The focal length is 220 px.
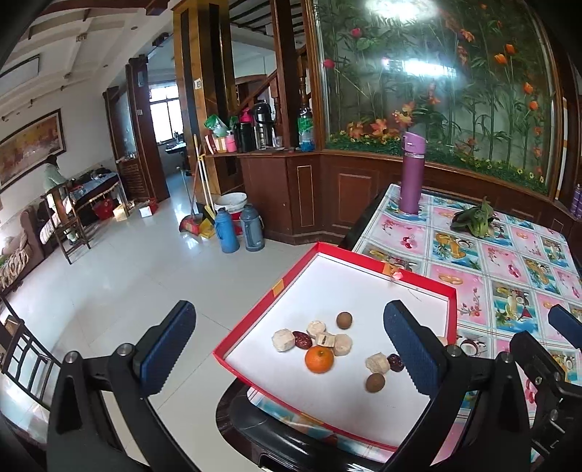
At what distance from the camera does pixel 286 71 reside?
125.6cm

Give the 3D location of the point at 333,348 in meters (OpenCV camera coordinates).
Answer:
(0.053, 0.129, 0.238)

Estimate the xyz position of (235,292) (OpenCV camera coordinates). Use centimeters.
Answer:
(-34.8, 34.5, 139.8)

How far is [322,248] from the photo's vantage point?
1.298ft

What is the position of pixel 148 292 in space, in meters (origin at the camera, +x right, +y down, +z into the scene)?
(-1.062, 0.399, 1.418)

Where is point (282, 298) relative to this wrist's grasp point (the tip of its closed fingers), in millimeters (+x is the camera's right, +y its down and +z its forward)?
(-10, 54, 195)

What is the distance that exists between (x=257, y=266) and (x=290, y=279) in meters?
1.30

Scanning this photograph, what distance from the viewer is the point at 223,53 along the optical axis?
4.946 feet

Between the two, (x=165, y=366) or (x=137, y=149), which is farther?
(x=137, y=149)

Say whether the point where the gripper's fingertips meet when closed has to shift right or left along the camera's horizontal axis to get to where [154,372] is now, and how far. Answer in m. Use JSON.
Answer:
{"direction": "left", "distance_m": 0.048}

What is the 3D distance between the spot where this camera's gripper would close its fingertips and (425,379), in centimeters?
8.9

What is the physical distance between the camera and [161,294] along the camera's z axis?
1.40 metres

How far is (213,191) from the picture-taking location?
2.05 m

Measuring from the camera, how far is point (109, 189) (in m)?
2.44

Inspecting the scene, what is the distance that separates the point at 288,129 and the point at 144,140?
2.55 m

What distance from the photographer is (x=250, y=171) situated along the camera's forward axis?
5.370 feet

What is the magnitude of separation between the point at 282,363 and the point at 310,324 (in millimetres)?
63

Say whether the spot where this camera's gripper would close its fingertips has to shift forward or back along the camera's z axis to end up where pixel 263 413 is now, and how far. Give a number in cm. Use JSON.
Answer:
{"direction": "forward", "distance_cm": 5.7}

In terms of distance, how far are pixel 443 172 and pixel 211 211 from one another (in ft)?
6.38

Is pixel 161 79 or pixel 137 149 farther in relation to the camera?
pixel 161 79

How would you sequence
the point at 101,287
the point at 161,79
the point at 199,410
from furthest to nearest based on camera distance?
the point at 161,79
the point at 101,287
the point at 199,410

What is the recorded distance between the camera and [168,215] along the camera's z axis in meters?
2.60

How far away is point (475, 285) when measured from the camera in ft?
1.00

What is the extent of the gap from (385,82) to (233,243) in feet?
5.30

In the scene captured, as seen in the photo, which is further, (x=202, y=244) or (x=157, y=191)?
(x=157, y=191)

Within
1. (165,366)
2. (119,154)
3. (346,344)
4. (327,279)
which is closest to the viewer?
(165,366)

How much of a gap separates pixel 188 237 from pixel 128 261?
68.1 cm
